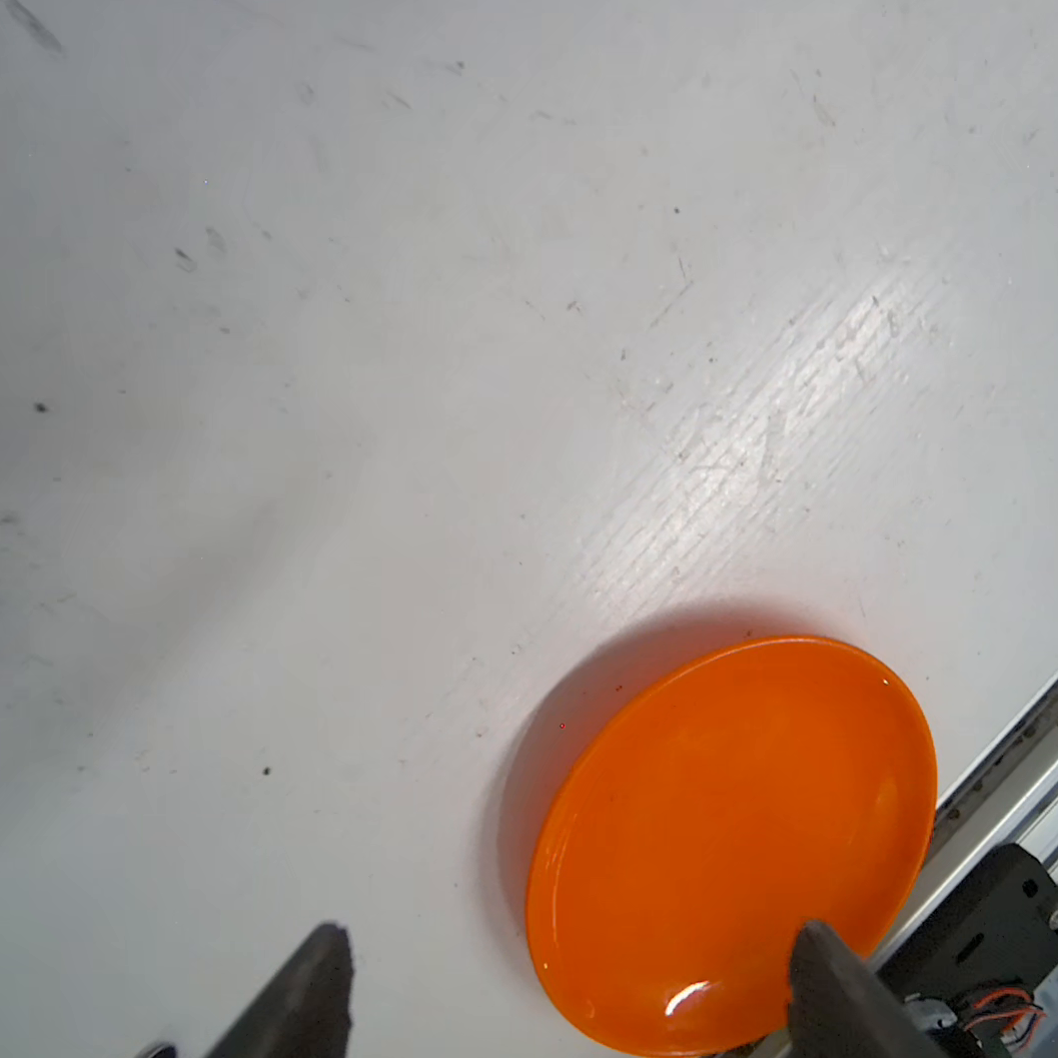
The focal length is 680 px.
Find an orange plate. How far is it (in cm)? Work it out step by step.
Location: (744, 809)
Endpoints: (550, 996), (908, 691)
Apparent size = sqrt((908 - 550)^2 + (996 - 691)^2) = 470 px
Physical size ≈ 14.9 cm
Distance from the camera = focal length * physical size / apparent size = 680 * 14.9 / 470 = 21.6 cm
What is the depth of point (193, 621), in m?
0.171
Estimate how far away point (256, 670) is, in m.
0.179
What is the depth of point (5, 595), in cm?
15.8
